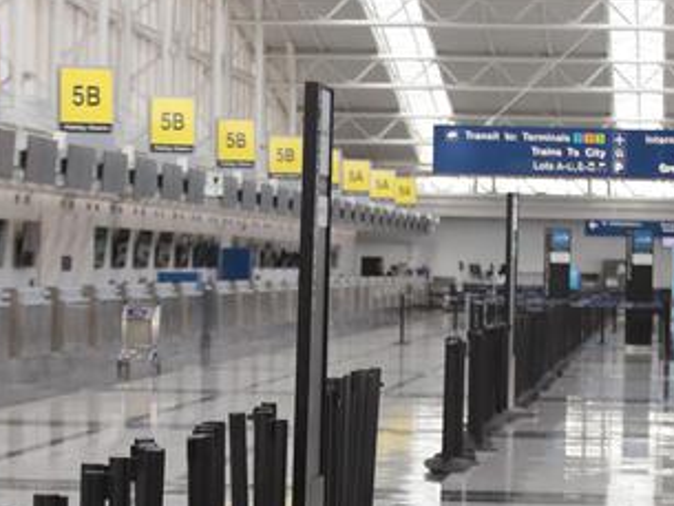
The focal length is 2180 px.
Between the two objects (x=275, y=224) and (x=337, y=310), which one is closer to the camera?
(x=337, y=310)

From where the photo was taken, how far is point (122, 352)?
99.8 ft

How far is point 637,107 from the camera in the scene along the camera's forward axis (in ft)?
250

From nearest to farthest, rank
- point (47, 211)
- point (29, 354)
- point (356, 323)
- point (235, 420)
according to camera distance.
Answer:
1. point (235, 420)
2. point (29, 354)
3. point (47, 211)
4. point (356, 323)

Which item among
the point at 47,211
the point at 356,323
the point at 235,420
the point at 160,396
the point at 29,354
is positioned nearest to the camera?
the point at 235,420

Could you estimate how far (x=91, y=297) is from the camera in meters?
35.0

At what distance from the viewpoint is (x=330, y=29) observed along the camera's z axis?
68.7 meters

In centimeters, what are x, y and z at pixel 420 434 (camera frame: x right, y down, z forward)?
(80, 172, 2079)

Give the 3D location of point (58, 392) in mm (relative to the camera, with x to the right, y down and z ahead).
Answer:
(-3403, 1701, 26500)

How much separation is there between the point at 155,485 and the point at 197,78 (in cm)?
5517

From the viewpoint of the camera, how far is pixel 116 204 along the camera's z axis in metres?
48.0

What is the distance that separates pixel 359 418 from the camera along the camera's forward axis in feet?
38.5

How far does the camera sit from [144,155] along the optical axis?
4623 cm

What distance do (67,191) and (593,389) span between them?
46.9 ft

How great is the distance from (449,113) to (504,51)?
6416mm

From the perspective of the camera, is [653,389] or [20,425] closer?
[20,425]

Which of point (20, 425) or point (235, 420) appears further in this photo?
point (20, 425)

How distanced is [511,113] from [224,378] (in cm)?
4763

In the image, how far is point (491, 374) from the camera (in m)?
21.1

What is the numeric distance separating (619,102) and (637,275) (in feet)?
93.9

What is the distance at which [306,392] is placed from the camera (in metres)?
9.60

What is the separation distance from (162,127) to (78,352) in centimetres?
1281

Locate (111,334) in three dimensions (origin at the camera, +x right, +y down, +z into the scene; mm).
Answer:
(-3576, 1295, 34478)
